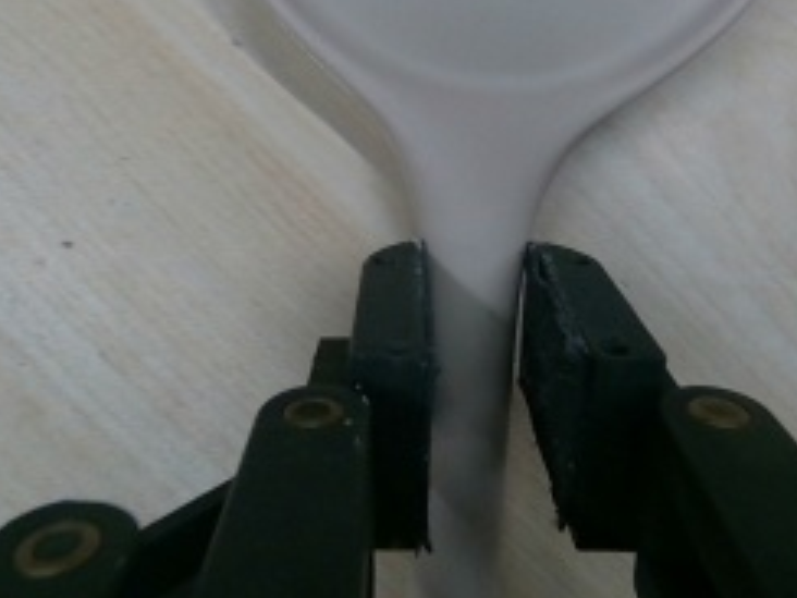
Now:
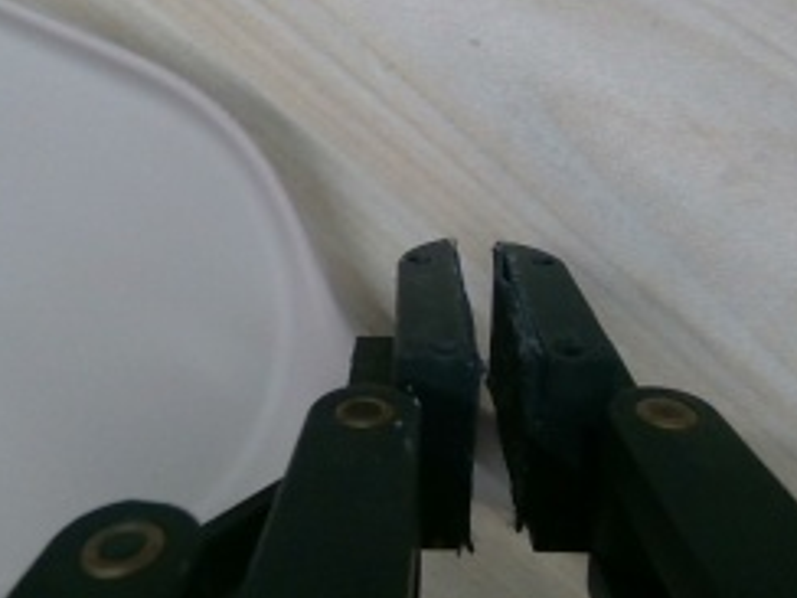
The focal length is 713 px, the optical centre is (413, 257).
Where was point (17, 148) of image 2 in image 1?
out of view
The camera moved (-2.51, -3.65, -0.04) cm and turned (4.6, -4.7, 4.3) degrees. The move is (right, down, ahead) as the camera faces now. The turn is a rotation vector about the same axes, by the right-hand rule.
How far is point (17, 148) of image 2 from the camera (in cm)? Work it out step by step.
In image 1: out of view, so can't triangulate
Estimated depth ≈ 10.9 cm
